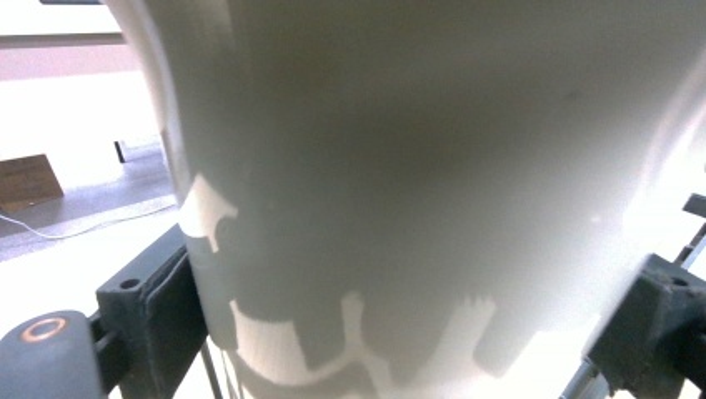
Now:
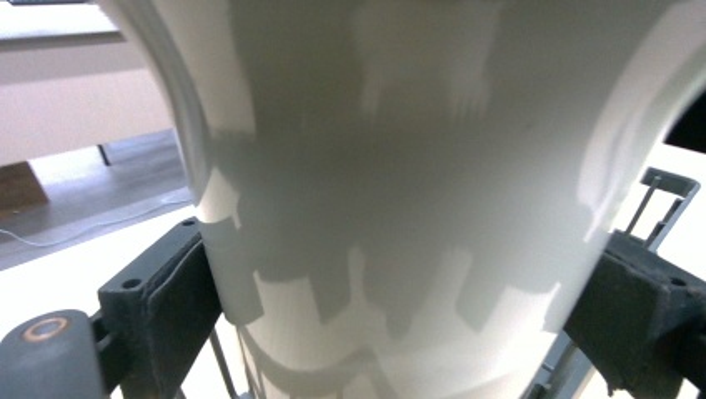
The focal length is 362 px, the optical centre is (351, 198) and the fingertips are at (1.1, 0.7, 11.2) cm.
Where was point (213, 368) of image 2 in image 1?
[203, 378]
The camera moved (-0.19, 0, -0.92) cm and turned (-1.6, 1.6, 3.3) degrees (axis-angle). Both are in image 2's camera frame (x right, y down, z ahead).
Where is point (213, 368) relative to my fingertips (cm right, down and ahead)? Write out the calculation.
In image 1: (203, 378)
Lens distortion: small
With the camera's turn undone = (203, 378) rotated by (1.6, -1.6, -3.3) degrees = (204, 376)
Parallax in x = 204 - 213 = -9 px, too small to triangulate
Estimated depth ≈ 20.5 cm
Right of the camera = (x - centre x) * depth / focal length = (213 - 351) * 20.5 / 362 = -7.8 cm
Down from the camera = (y - centre y) * depth / focal length = (368 - 198) * 20.5 / 362 = 9.6 cm
From the fingertips = (right, down, depth) - fingertips = (-7.8, 9.6, 20.5) - (1.1, 0.7, 11.2) = (-8.9, 8.9, 9.3) cm
Between the fingers? no
